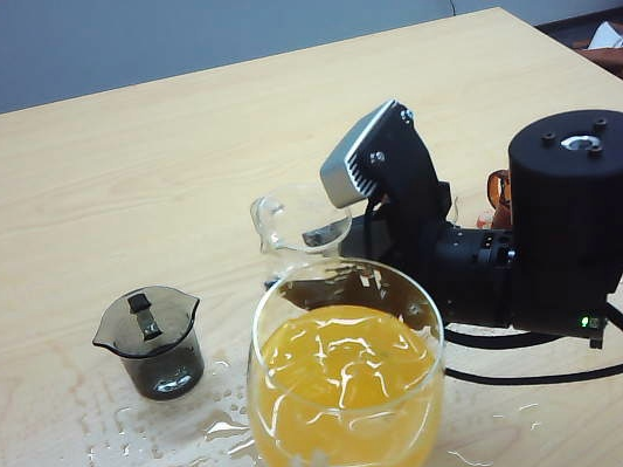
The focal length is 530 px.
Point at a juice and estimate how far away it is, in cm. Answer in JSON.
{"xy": [347, 389], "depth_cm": 19.8}
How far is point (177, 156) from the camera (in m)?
0.568
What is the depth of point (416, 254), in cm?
28.7
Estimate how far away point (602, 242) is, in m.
0.233
